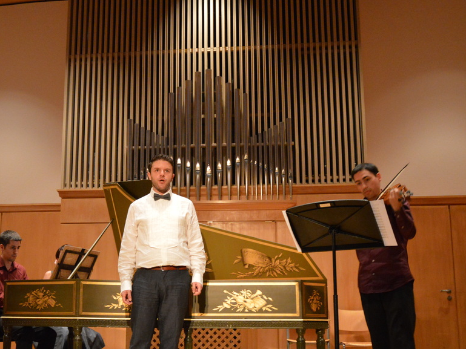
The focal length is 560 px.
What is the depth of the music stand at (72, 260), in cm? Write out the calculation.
Edges: (51, 278), (99, 251)
True size ≈ 41.0 cm
Apparent size = √((99 - 51)² + (278 - 251)²) = 55 px
Depth = focal length × true size / apparent size = 560 × 41.0 / 55 = 417.5 cm
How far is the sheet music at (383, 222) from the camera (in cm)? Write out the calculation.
Edges: (376, 199), (392, 246)
True size ≈ 24.4 cm
Apparent size = √((392 - 376)² + (246 - 199)²) = 50 px
Depth = focal length × true size / apparent size = 560 × 24.4 / 50 = 273.3 cm
